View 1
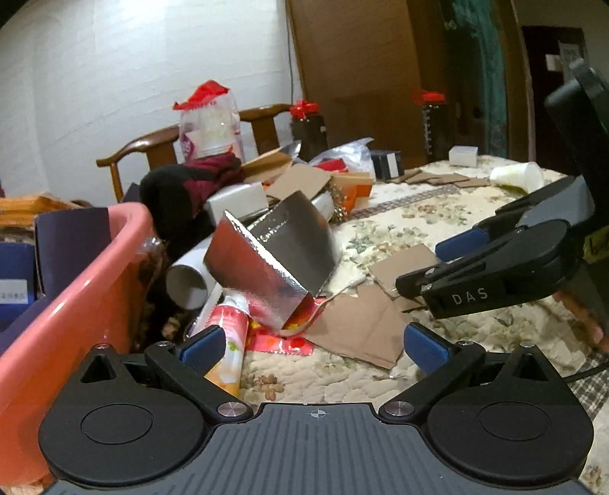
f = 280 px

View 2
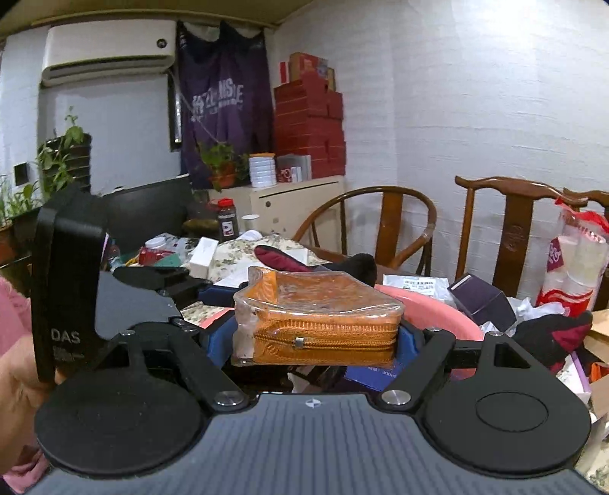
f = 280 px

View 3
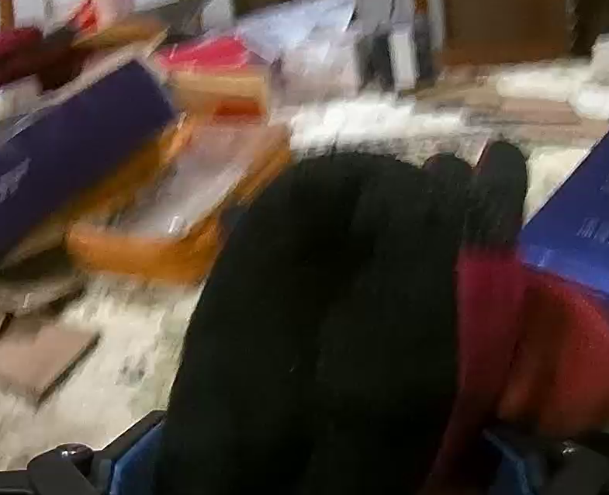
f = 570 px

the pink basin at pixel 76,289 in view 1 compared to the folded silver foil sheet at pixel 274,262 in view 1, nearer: The pink basin
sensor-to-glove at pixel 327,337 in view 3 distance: 3.8 in
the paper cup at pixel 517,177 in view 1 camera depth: 13.5 in
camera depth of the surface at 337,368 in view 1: 6.4 in
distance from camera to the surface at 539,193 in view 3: 10.6 in
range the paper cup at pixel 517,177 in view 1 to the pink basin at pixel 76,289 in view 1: 19.7 in
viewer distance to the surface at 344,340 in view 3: 3.7 in
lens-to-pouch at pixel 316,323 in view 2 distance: 4.5 in
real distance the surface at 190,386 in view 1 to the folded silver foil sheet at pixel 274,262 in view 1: 4.7 in
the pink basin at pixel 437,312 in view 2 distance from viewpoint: 13.0 in
